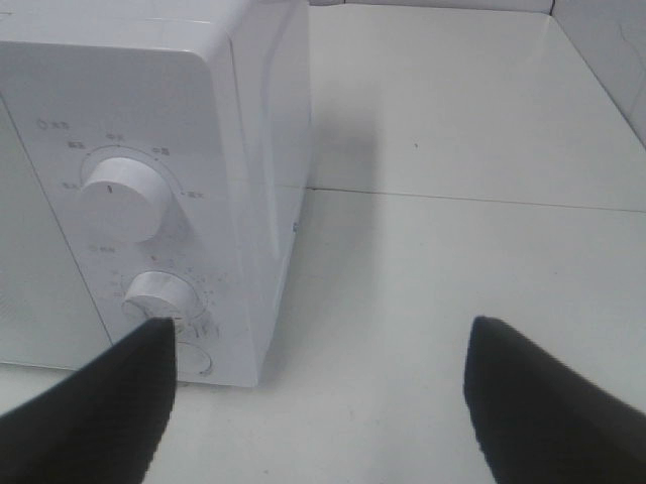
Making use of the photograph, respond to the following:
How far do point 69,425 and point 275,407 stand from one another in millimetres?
297

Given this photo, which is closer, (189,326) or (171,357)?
(171,357)

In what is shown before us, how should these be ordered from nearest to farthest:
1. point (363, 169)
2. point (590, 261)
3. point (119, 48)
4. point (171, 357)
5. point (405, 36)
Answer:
point (171, 357) → point (119, 48) → point (590, 261) → point (363, 169) → point (405, 36)

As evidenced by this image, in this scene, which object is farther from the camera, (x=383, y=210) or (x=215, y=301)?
(x=383, y=210)

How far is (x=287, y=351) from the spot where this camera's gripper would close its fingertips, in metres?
0.278

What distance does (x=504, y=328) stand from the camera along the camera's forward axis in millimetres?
110

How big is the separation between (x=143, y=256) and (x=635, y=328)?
1.255 ft

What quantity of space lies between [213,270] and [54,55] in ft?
0.409

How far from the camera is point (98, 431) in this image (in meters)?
0.080

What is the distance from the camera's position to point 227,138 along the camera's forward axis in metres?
0.228

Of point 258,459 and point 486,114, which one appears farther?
point 486,114

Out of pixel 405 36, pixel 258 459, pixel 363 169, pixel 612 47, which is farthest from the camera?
pixel 405 36

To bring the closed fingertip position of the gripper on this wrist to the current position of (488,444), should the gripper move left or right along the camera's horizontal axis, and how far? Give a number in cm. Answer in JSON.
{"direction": "right", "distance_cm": 3.5}

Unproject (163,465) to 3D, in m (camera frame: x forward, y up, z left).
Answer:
(0.323, -0.154, 0.101)

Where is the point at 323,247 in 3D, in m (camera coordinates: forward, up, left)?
(0.476, -0.024, 0.000)

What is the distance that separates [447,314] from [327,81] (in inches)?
17.28

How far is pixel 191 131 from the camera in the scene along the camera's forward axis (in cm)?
21.8

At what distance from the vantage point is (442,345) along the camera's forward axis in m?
0.394

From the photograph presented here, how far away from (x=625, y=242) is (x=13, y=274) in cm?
50.9

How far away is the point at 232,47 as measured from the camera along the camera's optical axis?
225 mm

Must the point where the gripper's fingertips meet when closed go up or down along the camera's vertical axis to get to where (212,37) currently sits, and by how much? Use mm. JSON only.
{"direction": "up", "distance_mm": 108}

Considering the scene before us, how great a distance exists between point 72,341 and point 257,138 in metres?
0.183

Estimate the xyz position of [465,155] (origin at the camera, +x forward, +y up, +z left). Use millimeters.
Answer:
(596, 79, -168)

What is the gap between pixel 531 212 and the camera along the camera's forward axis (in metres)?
0.520

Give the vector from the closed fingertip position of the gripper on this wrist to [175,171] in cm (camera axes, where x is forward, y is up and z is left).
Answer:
(11.1, 5.4, 6.8)

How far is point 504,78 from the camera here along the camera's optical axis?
75.3 centimetres

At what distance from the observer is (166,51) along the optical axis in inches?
7.79
